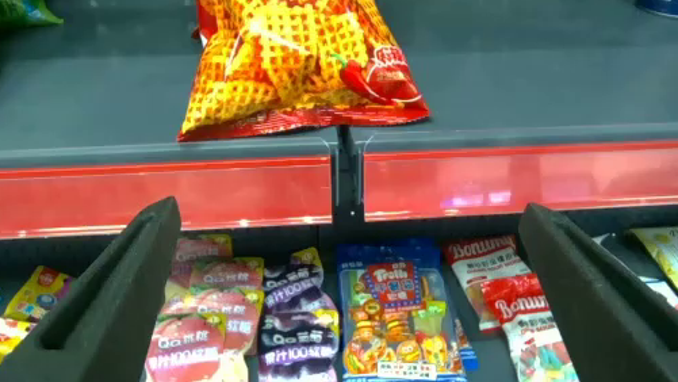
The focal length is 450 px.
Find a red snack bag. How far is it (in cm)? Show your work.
Position in the image: (303, 67)
Edge pixels: (200, 62), (406, 62)
Apparent span = 406 − 200 = 206 px
Physical span ≈ 11.8 cm
Distance = focal length × physical span ÷ apparent span = 450 × 11.8 ÷ 206 = 25.8 cm
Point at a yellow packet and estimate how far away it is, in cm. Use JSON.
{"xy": [3, 333], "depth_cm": 60.2}
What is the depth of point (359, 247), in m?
0.69
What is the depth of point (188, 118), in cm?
24.3
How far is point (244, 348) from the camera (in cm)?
58.9
